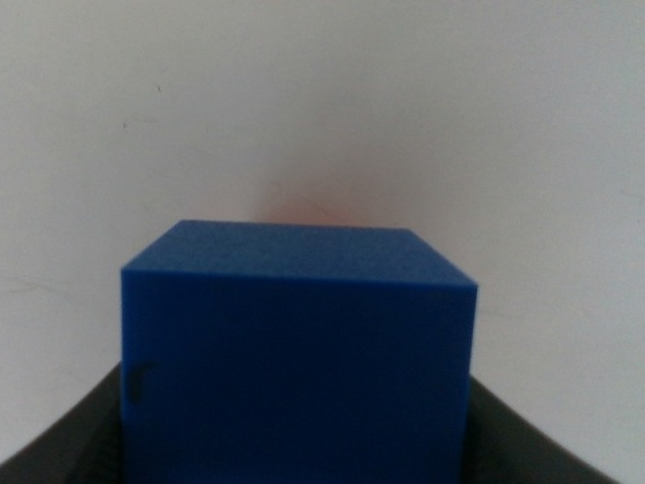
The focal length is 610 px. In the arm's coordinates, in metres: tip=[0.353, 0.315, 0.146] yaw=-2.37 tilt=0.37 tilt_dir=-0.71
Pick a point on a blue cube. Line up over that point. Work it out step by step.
Blue cube: at (294, 352)
Where the gripper would land: (279, 409)
Offset right in the picture ≈ 0.003 m
Offset up in the picture ≈ 0.014 m
Picture right, in the arm's axes = (cos(yaw), sin(yaw)) = (cos(-2.37), sin(-2.37)) = (-0.717, -0.697)
Picture up, in the arm's axes = (-sin(yaw), cos(yaw)) = (0.697, -0.717)
Move = offset right * picture right + offset up * picture up = 0.003 * (-0.717, -0.697) + 0.014 * (0.697, -0.717) = (0.008, -0.012) m
New position = tip + move = (0.353, 0.315) + (0.008, -0.012) = (0.361, 0.303) m
Distance to move = sqrt(0.008^2 + (-0.012)^2) = 0.014 m
Lined up to begin with (within 0.02 m)? 0.014 < 0.02, so yes
